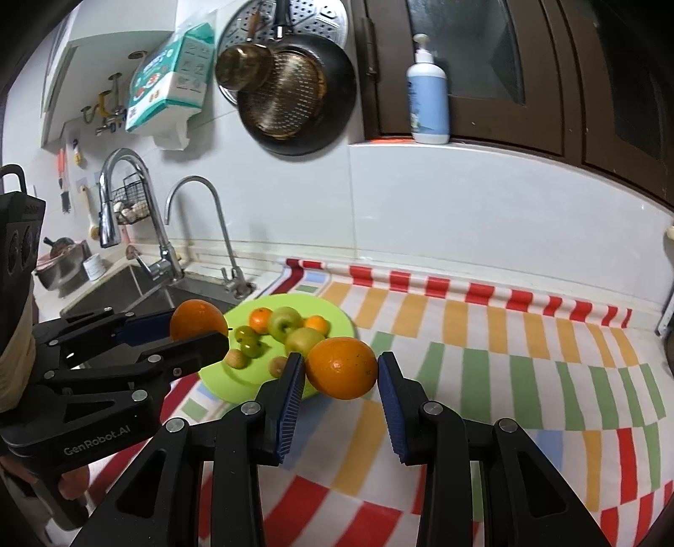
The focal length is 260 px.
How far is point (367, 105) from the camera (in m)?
0.38
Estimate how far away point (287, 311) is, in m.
0.34
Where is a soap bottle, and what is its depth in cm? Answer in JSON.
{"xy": [426, 80], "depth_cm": 26.9}
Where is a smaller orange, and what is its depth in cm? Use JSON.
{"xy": [258, 319], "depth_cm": 35.8}
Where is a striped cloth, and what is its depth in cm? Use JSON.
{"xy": [445, 327], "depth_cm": 36.0}
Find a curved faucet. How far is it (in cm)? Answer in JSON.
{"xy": [237, 283], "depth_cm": 49.2}
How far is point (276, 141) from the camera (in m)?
0.38
